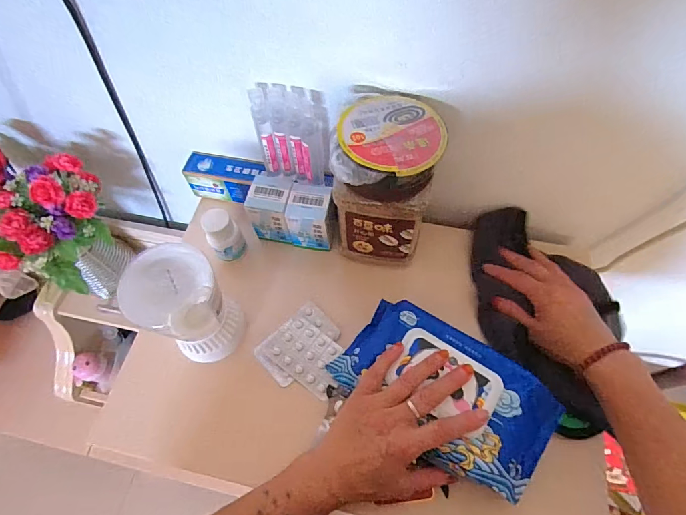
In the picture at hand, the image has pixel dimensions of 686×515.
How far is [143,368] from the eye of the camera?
0.421m

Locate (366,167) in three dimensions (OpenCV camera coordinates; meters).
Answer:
(0.018, -0.071, 0.312)

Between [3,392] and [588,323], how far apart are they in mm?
1250

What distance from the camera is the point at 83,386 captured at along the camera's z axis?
2.443ft

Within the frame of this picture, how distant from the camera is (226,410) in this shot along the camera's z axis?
469mm

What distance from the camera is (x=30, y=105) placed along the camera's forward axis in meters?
0.467

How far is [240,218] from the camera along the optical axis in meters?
0.486

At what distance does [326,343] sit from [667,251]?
67.4 centimetres

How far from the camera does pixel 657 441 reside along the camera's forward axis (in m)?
0.301

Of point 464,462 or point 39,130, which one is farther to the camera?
point 39,130

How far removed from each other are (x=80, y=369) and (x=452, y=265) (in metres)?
0.687

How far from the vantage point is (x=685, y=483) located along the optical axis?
0.922 ft

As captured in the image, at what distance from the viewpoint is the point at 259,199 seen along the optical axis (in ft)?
1.407

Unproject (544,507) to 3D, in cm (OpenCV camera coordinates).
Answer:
(18.7, 23.3, 36.8)

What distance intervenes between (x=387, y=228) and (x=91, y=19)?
32.7cm

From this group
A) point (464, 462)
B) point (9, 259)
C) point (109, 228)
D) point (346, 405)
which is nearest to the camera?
point (464, 462)

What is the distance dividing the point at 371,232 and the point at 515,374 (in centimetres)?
18.9

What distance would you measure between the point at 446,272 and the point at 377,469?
23.6 centimetres

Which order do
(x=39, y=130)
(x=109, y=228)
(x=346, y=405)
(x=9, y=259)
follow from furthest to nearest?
(x=109, y=228)
(x=39, y=130)
(x=9, y=259)
(x=346, y=405)

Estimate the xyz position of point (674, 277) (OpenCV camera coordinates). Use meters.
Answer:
(0.598, 0.036, 0.714)

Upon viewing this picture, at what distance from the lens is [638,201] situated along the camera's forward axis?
1.360ft

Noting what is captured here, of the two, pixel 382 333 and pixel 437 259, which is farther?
pixel 437 259
